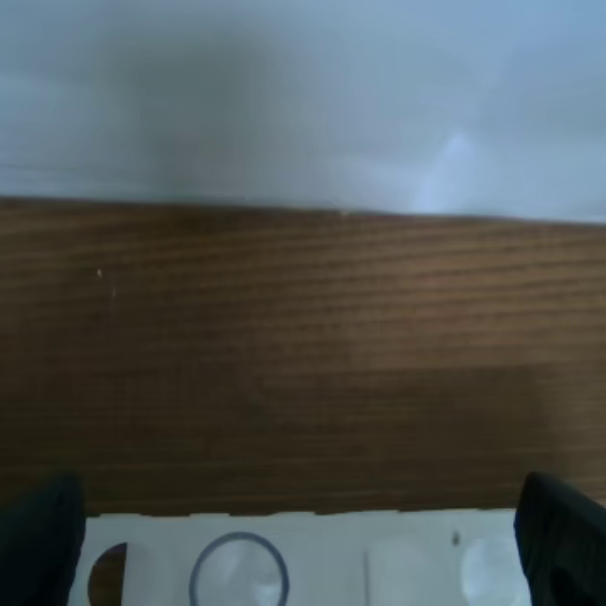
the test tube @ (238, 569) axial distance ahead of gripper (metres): 0.06
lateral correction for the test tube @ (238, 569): left
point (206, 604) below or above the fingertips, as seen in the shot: below
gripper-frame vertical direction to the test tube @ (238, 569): down
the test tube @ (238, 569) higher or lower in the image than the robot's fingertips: lower
